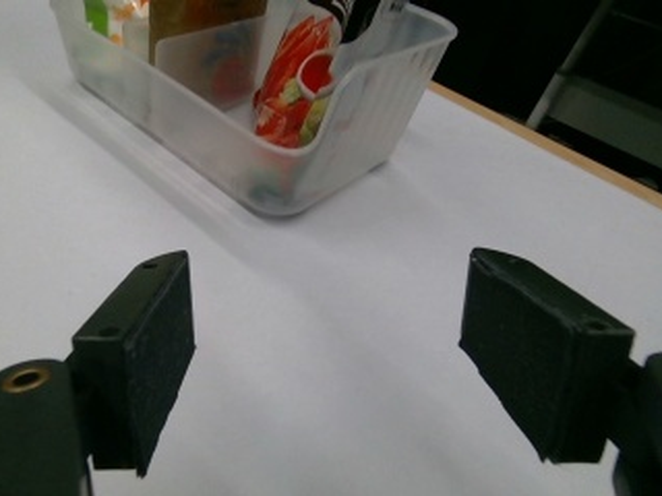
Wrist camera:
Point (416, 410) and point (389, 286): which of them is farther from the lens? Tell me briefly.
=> Point (389, 286), by depth.
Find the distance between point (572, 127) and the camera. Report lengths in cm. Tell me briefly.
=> Depth: 161.3 centimetres.
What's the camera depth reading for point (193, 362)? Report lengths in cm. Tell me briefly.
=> Close to 17.8 centimetres.
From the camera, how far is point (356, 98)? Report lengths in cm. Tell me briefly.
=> About 21.2 centimetres from the camera.
